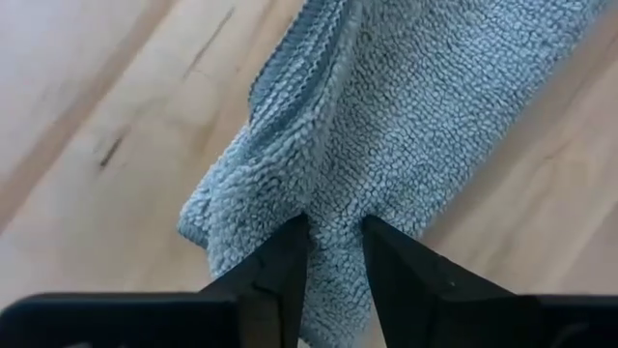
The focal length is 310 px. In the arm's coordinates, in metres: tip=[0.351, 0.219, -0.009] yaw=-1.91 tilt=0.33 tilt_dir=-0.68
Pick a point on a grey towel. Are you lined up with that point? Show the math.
Grey towel: pixel (398, 82)
Spot straight below the gripper: (340, 231)
Gap right in the image ≈ 0.019 m
Gap up in the image ≈ 0.051 m
Image right, in the arm's axes = (cos(yaw), sin(yaw)) = (cos(-1.91), sin(-1.91)) = (-0.333, -0.943)
Image up, in the arm's axes = (-sin(yaw), cos(yaw)) = (0.943, -0.333)
Move = gap right × image right + gap up × image up = 0.019 × (-0.333, -0.943) + 0.051 × (0.943, -0.333) = (0.042, -0.035) m
Target = tip + move = (0.351, 0.219) + (0.042, -0.035) = (0.393, 0.184) m
Distance to move = √(0.042² + (-0.035)²) = 0.055 m
Lined up (within 0.02 m)? 0.055 ≥ 0.02, so no
